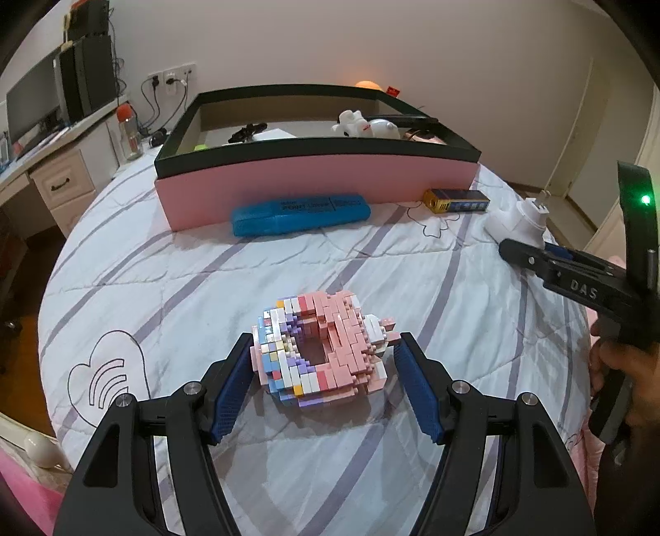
Relative to the camera, the white striped bedspread seen at [165, 289] sits at a depth of 0.132 m.
The camera sees the small yellow-blue pack seen at [456, 201] at a depth of 0.206 m.
Between the white plush seen at [367, 124] and the adapter seen at [522, 217], the nearer to the camera turns out to be the adapter.
Of the blue pen-shaped case seen at [301, 215] and the point at [451, 318], the one farther from the camera is the blue pen-shaped case seen at [301, 215].
Between the point at [357, 294] and the point at [463, 266], the greater distance from the camera belongs to the point at [463, 266].
The distance of the white striped bedspread seen at [165, 289] from the blue pen-shaped case seen at [301, 215] is about 0.101 m.
